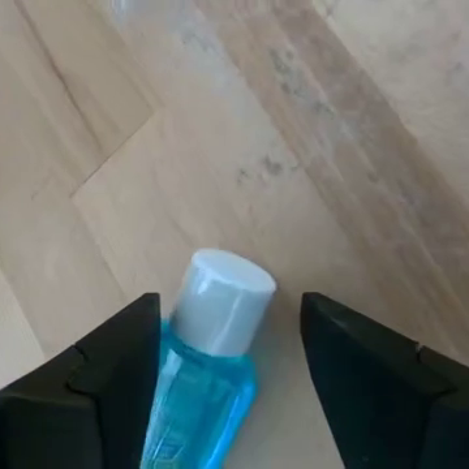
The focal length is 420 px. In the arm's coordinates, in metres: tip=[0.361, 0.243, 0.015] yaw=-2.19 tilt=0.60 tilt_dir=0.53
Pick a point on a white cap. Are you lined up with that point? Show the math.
White cap: at (229, 287)
Where the gripper would land if it went straight down: (230, 307)
Offset right in the picture: about 0.003 m
Offset up in the picture: about 0.007 m
Picture right, in the arm's axes = (cos(yaw), sin(yaw)) = (cos(-2.19), sin(-2.19)) = (-0.580, -0.814)
Picture up, in the arm's axes = (-sin(yaw), cos(yaw)) = (0.814, -0.580)
Move = offset right * picture right + offset up * picture up = 0.003 * (-0.580, -0.814) + 0.007 * (0.814, -0.580) = (0.004, -0.007) m
New position = tip + move = (0.361, 0.243) + (0.004, -0.007) = (0.365, 0.236) m
Distance to move = sqrt(0.004^2 + (-0.007)^2) = 0.008 m
Lined up (within 0.02 m)? 0.008 < 0.02, so yes
